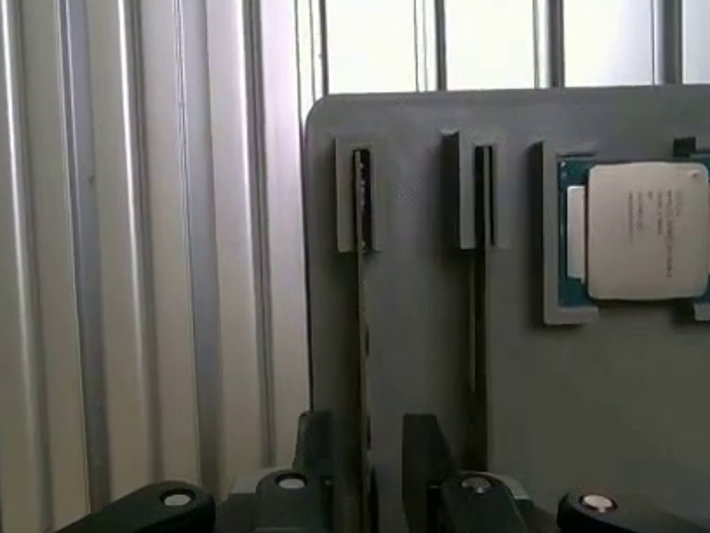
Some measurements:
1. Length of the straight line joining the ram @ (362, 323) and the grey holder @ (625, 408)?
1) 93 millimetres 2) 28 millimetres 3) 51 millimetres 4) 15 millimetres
1) 93 millimetres
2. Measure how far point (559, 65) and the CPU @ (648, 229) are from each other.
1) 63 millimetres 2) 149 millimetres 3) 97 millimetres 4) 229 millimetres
1) 63 millimetres
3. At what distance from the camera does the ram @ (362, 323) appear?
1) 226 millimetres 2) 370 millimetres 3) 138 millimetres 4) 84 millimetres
1) 226 millimetres
